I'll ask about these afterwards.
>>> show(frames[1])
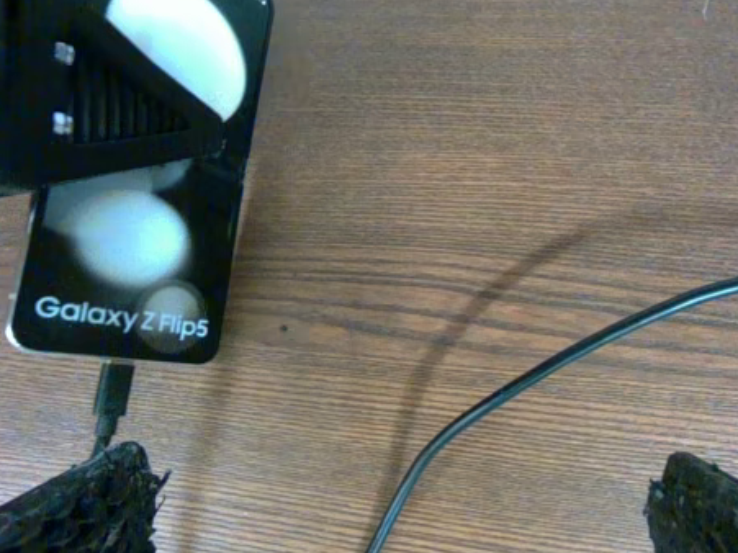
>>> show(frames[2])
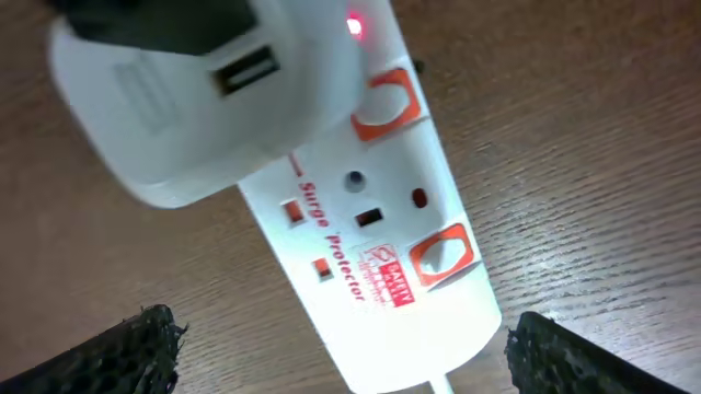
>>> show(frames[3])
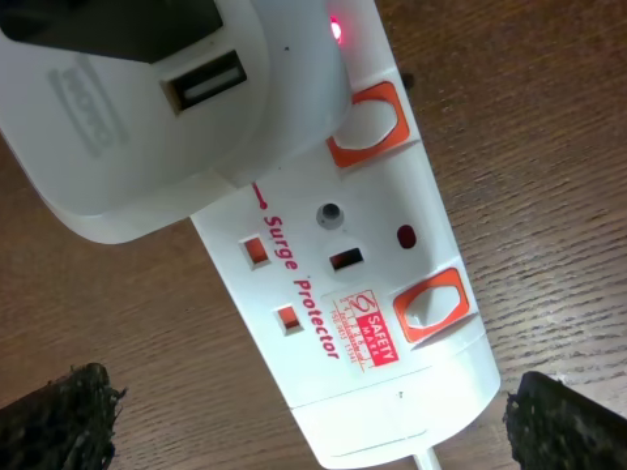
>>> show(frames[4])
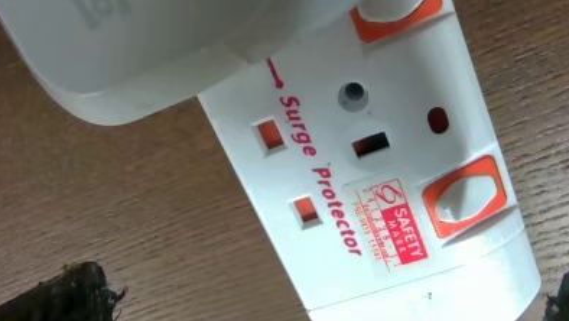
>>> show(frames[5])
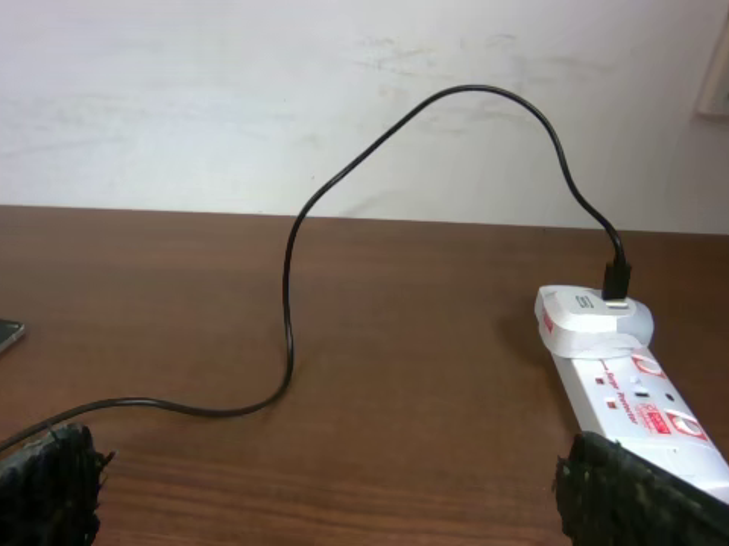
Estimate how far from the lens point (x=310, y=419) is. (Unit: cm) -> Its depth is about 33 centimetres.
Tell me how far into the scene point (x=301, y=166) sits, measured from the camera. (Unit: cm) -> I'd say 60 centimetres.
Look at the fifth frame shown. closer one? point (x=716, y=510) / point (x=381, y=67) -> Point (x=716, y=510) is the nearer one.
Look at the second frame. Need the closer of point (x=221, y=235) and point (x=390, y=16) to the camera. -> I'd say point (x=390, y=16).
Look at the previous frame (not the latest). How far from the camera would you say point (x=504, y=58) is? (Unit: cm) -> 12 centimetres from the camera.
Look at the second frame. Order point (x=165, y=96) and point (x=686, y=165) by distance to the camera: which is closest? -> Closer: point (x=165, y=96)
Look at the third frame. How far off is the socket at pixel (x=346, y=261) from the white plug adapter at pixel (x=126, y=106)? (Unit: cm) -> Straight line: 7 centimetres.
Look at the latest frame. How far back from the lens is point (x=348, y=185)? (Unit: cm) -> Around 61 centimetres.
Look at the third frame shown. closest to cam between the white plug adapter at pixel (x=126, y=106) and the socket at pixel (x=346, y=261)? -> The white plug adapter is closer.
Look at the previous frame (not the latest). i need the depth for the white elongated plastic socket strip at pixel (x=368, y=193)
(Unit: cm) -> 12 centimetres, roughly.
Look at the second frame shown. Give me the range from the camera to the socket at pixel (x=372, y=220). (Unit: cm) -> 12 centimetres.
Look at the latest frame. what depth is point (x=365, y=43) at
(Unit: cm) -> Somewhere near 53 centimetres.
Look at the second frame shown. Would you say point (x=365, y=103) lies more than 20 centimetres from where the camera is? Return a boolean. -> False
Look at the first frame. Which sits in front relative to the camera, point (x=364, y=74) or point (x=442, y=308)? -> Point (x=442, y=308) is closer.
